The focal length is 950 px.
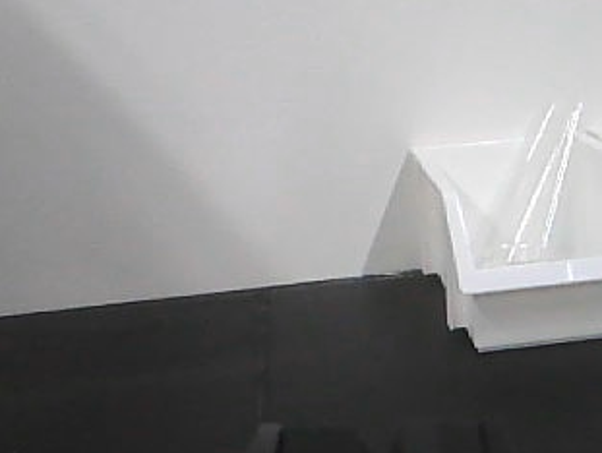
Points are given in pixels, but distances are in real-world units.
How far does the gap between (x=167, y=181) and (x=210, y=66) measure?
0.348 feet

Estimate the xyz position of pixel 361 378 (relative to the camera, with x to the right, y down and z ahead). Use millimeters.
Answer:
(41, 104, 647)

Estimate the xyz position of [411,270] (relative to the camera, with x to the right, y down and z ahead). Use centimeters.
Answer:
(10.1, 4.0, 86.8)

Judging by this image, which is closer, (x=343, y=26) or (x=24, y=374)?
(x=24, y=374)

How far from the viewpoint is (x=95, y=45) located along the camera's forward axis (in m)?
0.813

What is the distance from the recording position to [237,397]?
2.108ft

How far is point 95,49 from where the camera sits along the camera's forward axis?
814 mm

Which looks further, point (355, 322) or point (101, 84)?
point (101, 84)

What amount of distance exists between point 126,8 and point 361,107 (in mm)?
210

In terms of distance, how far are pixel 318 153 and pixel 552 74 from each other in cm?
21.7

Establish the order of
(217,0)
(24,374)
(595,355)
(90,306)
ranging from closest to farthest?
(595,355), (24,374), (217,0), (90,306)

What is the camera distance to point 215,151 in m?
0.838

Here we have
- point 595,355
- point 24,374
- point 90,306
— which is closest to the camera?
point 595,355

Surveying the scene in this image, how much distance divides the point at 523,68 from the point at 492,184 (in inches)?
4.11

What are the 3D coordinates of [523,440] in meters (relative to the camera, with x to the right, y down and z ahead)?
(0.127, 0.123, 0.537)

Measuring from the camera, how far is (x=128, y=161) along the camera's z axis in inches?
33.01

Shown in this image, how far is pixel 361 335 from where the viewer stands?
0.722 metres

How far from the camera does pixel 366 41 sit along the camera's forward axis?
2.677 feet

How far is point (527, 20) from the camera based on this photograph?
32.03 inches

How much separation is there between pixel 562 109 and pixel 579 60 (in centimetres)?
4.4

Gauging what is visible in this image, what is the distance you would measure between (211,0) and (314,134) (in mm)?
140

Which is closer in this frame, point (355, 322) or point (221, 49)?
point (355, 322)

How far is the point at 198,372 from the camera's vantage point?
0.691m
